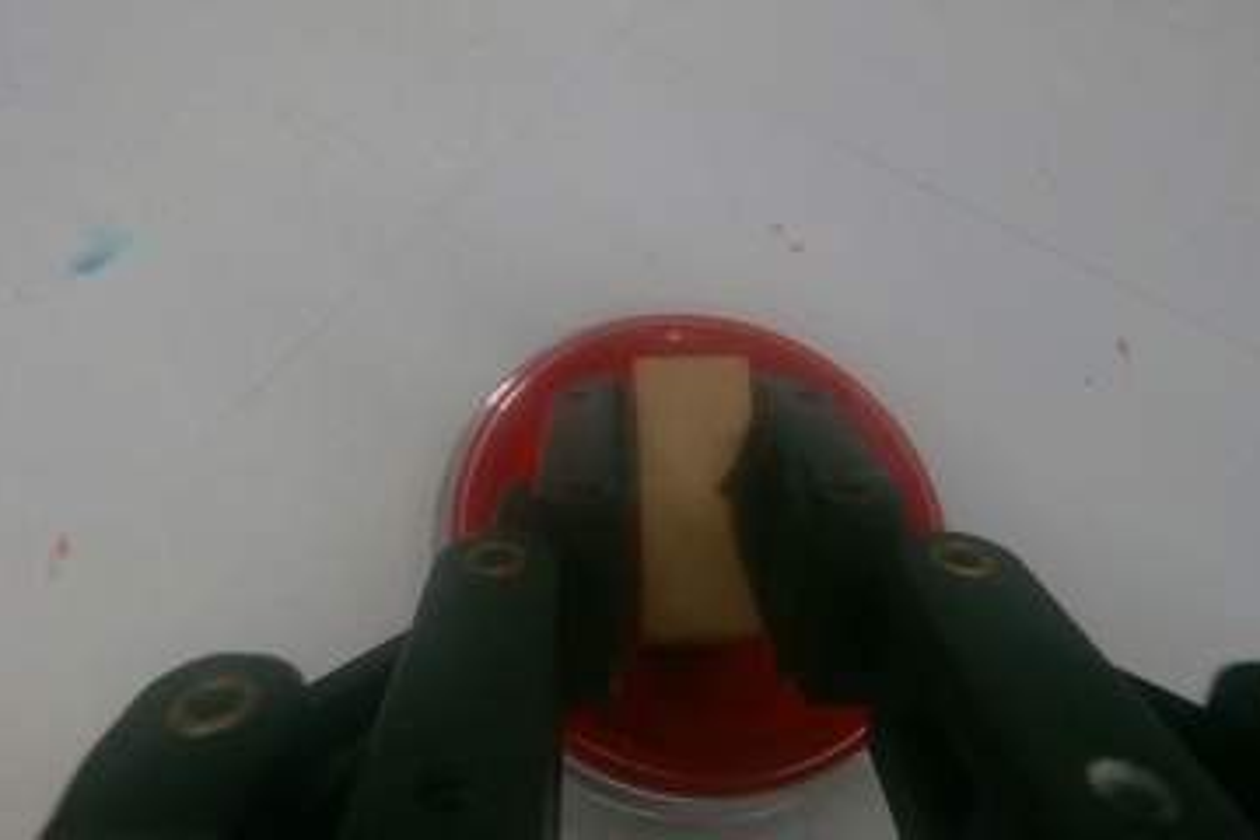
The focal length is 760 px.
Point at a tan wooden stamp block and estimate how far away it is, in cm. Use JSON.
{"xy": [691, 502], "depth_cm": 9.1}
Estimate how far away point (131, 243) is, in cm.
14.9
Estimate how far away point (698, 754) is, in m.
0.100
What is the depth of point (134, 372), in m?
0.136
